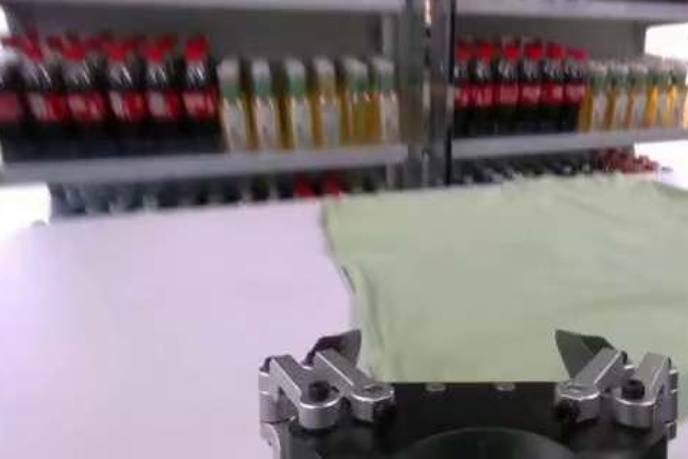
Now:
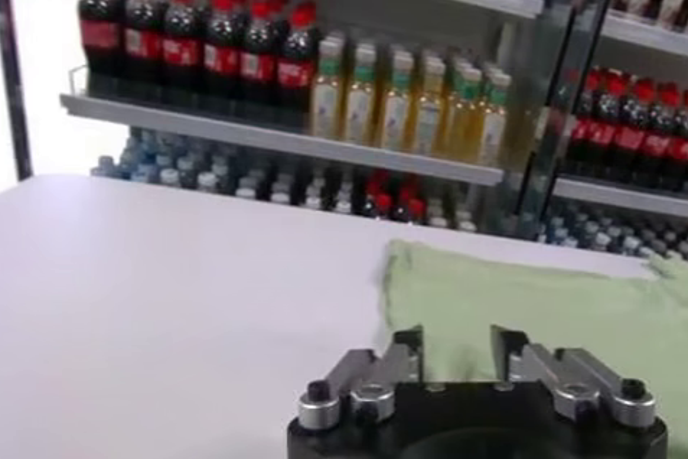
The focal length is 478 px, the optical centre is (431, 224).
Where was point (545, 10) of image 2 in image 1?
[408, 2]
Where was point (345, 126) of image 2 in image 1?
[258, 140]
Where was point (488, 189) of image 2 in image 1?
[401, 167]
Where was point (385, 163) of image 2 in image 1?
[304, 166]
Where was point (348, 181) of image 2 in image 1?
[274, 188]
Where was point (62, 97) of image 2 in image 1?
out of view
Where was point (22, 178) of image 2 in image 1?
out of view
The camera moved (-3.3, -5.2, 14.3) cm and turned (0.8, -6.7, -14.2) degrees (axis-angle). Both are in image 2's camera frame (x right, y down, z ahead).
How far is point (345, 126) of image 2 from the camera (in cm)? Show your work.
Match in image 1: (258, 140)
Lens distortion: small
Corrected for the turn = (258, 140) rotated by (-0.8, 6.7, 14.2) degrees = (343, 118)
Shift in y = 118 - 126 = -8 px, too small to triangulate
Depth by eye ≈ 100.3 cm
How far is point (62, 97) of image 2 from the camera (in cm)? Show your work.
Match in image 1: out of view, so can't triangulate
Depth by eye ≈ 90.3 cm
